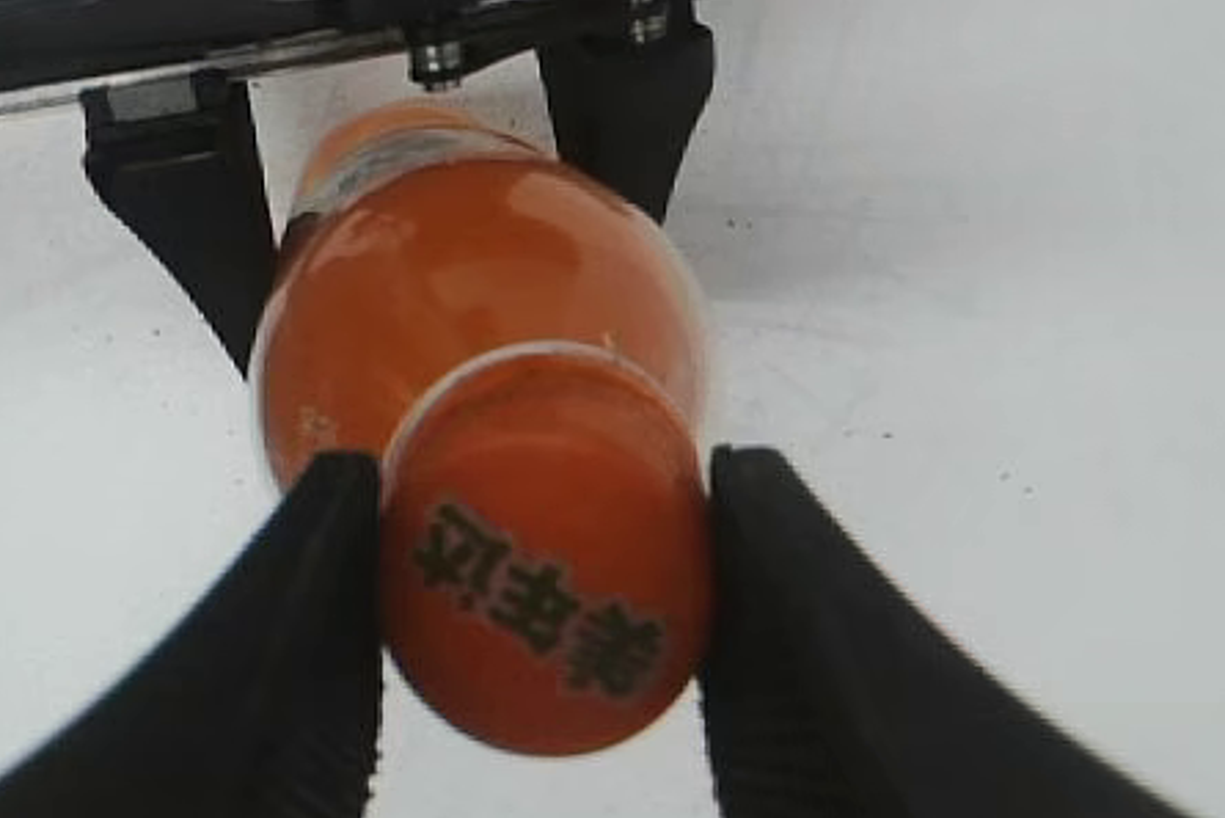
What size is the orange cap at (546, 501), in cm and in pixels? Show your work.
Real size ≈ 3.4 cm
Edges: (546, 345), (546, 753)
Size in the image = 753 − 345 = 408 px
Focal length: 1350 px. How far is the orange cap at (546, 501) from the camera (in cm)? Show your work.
Distance from the camera = focal length × real size / size in the image = 1350 × 3.4 / 408 = 11.2 cm
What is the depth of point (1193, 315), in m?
0.39
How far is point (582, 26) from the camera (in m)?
0.22
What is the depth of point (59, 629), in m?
0.34
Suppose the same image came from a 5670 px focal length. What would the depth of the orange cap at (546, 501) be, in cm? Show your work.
Distance from the camera = focal length × real size / size in the image = 5670 × 3.4 / 408 = 47.2 cm
